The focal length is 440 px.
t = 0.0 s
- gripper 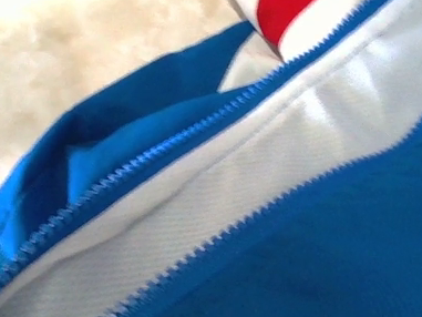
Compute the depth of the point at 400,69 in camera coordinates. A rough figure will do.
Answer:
19 centimeters
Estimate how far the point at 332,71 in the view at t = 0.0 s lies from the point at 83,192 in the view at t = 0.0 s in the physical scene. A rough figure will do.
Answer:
12 centimeters
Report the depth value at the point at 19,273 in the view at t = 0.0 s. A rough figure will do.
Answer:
14 centimeters
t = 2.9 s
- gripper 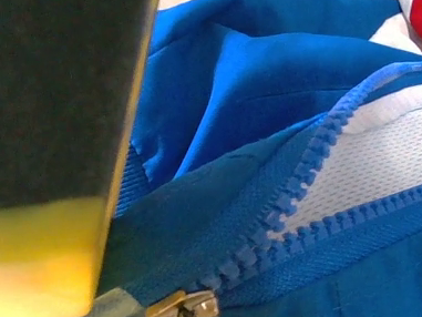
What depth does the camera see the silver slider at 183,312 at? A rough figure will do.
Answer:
8 centimeters
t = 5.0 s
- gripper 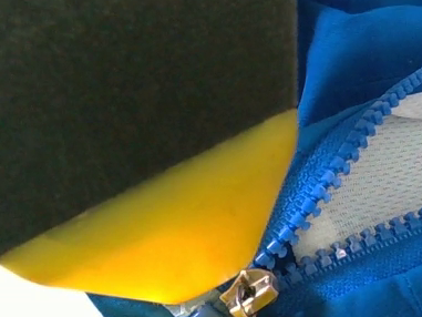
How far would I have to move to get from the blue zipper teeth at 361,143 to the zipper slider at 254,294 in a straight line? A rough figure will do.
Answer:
5 centimeters
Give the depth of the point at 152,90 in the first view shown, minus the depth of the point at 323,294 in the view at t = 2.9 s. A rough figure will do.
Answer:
15 centimeters
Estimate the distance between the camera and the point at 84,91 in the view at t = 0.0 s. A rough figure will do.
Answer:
28 centimeters
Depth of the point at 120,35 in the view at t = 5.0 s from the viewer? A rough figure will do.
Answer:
4 centimeters
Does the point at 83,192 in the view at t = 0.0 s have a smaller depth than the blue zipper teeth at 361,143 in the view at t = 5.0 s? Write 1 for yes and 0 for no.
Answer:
0
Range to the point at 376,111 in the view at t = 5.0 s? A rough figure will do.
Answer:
11 centimeters
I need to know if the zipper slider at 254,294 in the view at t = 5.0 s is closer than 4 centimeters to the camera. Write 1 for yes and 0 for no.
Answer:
0
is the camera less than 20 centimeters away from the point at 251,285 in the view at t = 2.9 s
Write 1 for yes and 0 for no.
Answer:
1
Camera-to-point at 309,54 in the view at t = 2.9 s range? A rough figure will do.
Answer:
18 centimeters
